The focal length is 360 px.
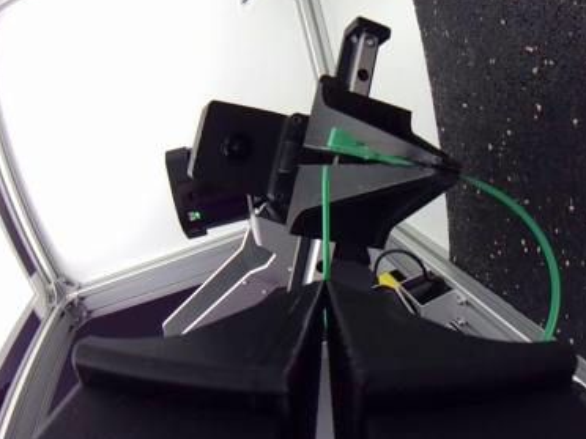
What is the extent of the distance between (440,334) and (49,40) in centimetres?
84.2

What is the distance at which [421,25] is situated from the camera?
1.140 ft

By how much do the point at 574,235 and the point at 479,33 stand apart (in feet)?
0.674

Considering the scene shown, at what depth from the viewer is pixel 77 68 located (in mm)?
603

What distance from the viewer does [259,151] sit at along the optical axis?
0.681 feet

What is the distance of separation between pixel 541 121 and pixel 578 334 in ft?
0.701

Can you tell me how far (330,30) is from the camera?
0.638m

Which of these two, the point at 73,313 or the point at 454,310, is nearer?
the point at 454,310

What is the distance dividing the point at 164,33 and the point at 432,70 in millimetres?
540

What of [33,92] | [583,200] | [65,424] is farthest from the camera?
[33,92]

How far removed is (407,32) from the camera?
403mm

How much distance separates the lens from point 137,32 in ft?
2.001

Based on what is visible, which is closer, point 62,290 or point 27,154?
point 27,154

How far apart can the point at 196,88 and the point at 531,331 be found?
2.326 ft

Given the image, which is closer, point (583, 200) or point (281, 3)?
point (583, 200)

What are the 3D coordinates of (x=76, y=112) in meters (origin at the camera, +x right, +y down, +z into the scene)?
(-0.464, -0.214, 0.634)

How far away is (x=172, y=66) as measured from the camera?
0.655 metres

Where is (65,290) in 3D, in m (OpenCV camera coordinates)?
(-0.541, 0.174, 0.714)

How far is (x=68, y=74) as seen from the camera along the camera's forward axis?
601 millimetres

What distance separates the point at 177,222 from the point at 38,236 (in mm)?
353

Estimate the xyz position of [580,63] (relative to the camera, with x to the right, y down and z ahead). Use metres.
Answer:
(0.205, -0.110, 0.177)

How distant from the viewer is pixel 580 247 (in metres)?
0.237

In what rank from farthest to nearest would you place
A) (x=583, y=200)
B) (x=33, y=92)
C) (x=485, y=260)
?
(x=33, y=92)
(x=485, y=260)
(x=583, y=200)
